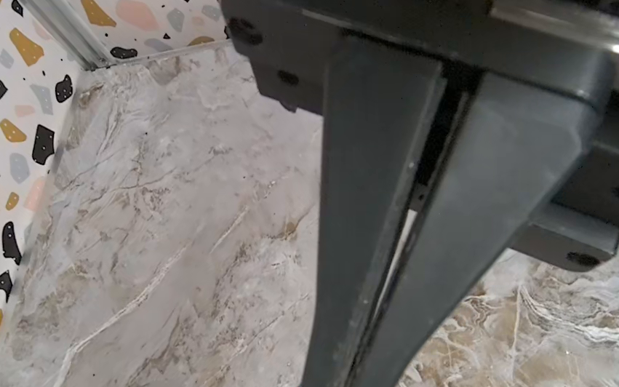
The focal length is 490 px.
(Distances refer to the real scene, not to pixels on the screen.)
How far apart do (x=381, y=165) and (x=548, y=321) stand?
0.392 metres

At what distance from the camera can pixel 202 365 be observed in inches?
19.35

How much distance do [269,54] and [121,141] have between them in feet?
2.090

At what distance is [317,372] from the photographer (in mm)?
88

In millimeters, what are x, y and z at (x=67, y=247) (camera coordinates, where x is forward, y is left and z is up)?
(633, 320, -70)

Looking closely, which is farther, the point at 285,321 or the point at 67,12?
the point at 67,12

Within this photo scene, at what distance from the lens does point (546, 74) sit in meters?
0.089

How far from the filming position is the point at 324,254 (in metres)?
0.090

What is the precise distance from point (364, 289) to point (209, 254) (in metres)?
0.488

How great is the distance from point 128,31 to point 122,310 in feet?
1.449

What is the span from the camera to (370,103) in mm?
92

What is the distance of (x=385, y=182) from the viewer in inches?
3.52

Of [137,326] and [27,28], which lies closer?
[137,326]

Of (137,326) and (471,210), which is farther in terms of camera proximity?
(137,326)

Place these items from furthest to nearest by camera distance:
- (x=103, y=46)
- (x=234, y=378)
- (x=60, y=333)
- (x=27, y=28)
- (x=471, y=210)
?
1. (x=103, y=46)
2. (x=27, y=28)
3. (x=60, y=333)
4. (x=234, y=378)
5. (x=471, y=210)

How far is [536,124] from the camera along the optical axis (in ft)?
0.283

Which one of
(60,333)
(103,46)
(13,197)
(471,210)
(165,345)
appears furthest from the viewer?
(103,46)

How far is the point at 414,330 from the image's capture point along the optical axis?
0.283 ft

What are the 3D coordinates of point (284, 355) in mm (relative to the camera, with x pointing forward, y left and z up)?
(470, 26, -153)

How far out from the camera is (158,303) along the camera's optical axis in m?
0.546

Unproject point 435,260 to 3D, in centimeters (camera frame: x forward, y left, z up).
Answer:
(8.6, -2.2, -1.2)
